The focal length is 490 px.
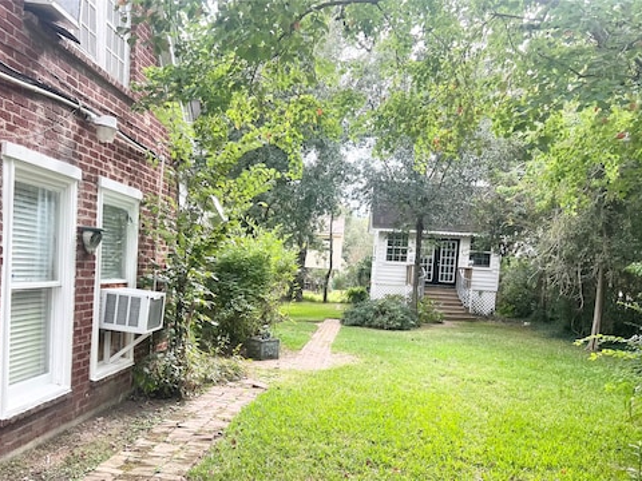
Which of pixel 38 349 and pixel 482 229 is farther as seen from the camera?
pixel 482 229

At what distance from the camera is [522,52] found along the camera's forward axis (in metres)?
4.40

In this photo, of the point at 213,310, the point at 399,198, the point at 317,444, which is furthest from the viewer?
the point at 399,198

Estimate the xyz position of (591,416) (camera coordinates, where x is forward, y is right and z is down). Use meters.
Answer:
(5.99, 3.20, 2.08)

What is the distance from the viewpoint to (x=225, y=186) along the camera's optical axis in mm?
6301

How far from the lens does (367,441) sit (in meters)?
4.62

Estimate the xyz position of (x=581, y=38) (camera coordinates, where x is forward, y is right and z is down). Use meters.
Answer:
(4.17, 2.14, -1.67)

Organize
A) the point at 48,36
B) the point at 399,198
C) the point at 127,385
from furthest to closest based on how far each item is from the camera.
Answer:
1. the point at 399,198
2. the point at 127,385
3. the point at 48,36

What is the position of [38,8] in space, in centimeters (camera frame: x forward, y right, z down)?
(354, -207, -170)

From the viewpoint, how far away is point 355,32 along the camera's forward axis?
448cm

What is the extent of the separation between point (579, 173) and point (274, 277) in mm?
5413

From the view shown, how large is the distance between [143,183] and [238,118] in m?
1.41

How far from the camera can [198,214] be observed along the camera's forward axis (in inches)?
240

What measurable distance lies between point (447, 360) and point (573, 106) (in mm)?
4927

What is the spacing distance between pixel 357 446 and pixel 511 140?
10.3m

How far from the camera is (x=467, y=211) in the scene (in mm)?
15301

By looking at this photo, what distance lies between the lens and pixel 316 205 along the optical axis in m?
17.9

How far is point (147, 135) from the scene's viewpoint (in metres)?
5.87

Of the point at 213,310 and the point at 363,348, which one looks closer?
the point at 213,310

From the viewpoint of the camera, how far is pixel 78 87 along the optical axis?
4276 mm

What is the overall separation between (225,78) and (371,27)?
4.49ft

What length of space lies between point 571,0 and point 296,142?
10.3ft

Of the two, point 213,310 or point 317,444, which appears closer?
point 317,444
